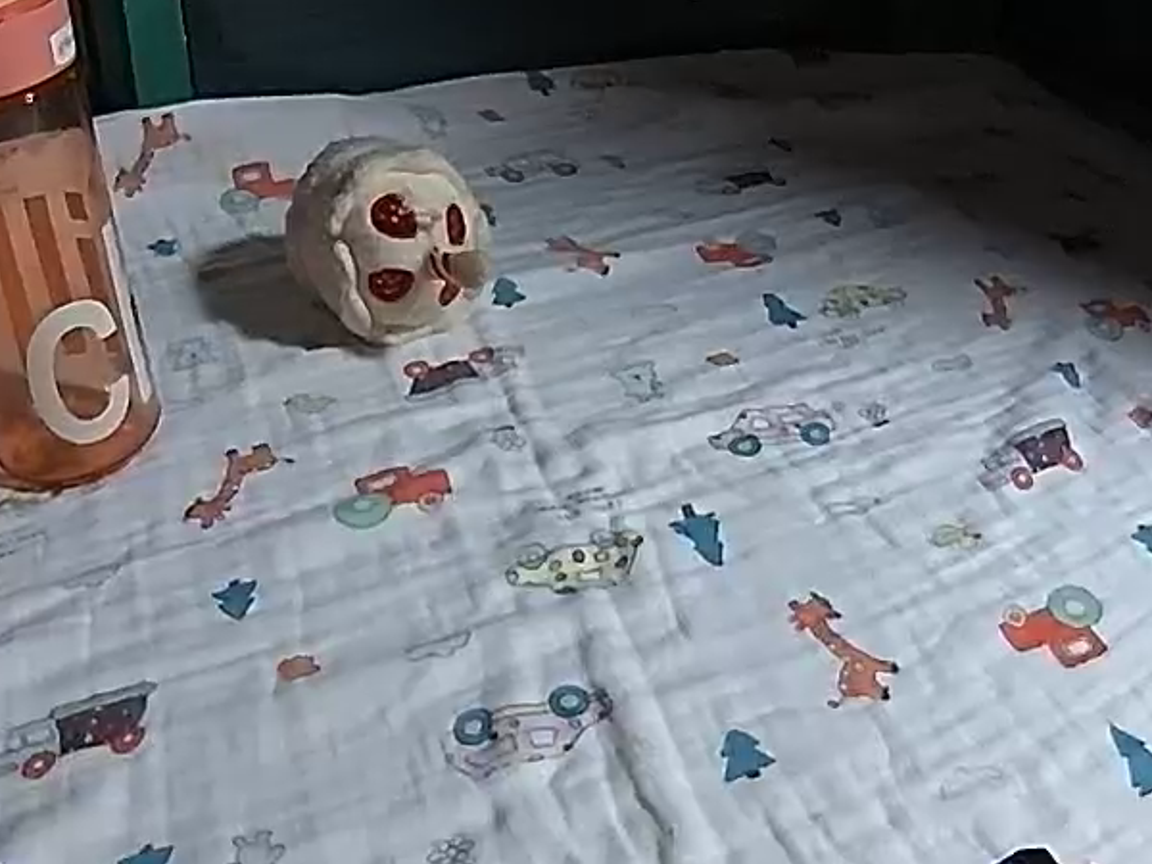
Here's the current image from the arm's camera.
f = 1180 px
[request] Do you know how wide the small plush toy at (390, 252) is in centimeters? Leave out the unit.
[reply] 8.0
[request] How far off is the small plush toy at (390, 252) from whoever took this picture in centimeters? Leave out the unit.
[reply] 48.3
